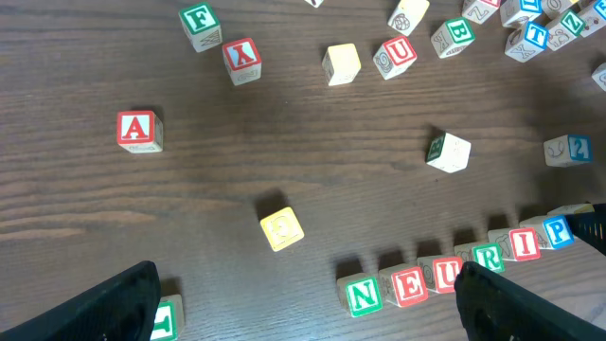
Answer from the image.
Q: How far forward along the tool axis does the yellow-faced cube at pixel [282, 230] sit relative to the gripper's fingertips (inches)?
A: about 5.9in
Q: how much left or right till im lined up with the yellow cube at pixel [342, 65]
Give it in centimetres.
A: right: 3.8cm
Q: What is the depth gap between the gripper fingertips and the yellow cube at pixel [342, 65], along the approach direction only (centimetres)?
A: about 25.7cm
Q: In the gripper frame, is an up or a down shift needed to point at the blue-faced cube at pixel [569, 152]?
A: down
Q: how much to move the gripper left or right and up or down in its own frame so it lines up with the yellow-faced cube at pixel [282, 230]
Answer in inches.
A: left: 0.8in and down: 3.7in
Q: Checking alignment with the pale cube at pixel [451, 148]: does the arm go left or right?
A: right
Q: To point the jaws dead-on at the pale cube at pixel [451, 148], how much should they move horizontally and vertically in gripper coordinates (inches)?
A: right: 5.9in and down: 1.8in
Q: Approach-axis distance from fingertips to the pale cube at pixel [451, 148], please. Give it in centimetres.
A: about 22.3cm
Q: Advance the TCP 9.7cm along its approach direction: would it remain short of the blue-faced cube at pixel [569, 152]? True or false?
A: true
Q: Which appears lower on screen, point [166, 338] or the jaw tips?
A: point [166, 338]
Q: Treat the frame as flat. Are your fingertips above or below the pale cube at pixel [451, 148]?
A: below
